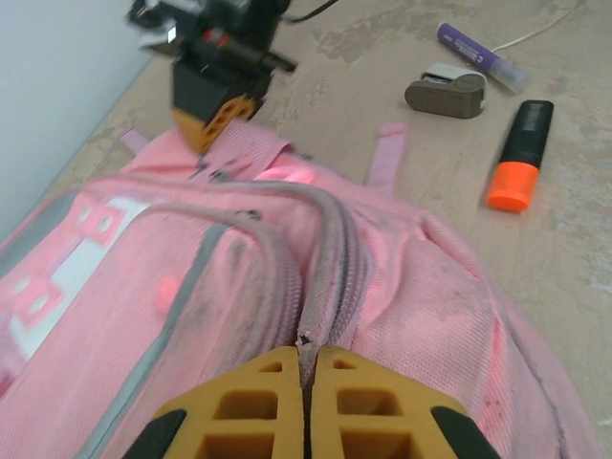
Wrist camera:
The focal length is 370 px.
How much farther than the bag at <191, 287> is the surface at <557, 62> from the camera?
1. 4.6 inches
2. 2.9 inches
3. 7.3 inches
3.
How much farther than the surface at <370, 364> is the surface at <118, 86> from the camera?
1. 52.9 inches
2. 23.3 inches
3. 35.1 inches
2.
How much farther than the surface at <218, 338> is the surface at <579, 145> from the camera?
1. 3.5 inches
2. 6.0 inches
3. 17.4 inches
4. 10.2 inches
2.
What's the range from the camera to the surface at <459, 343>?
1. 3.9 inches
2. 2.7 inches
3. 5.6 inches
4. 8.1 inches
1.
